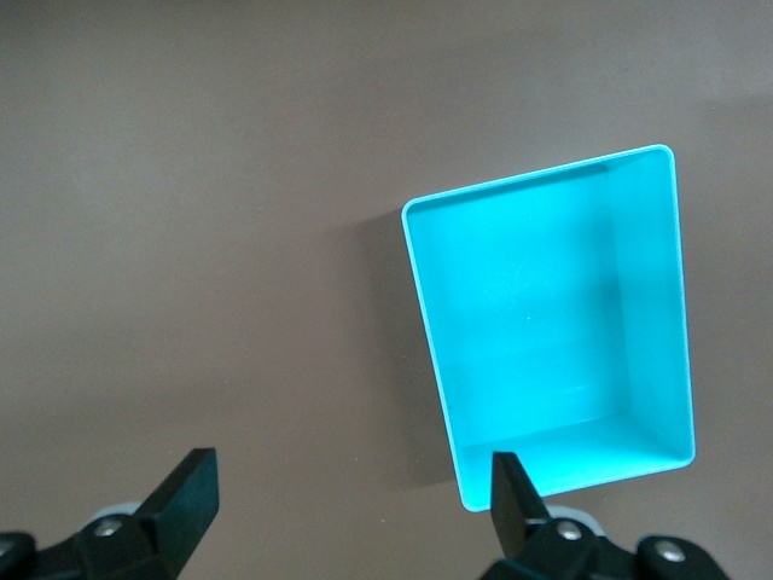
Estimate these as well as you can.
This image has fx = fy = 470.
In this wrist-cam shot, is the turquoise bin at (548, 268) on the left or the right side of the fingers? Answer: Right
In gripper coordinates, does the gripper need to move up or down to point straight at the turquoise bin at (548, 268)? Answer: Up
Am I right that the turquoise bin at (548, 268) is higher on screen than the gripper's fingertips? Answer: Yes
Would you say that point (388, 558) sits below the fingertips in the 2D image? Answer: Yes
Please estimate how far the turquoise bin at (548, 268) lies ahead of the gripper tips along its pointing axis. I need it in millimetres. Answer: 362 mm
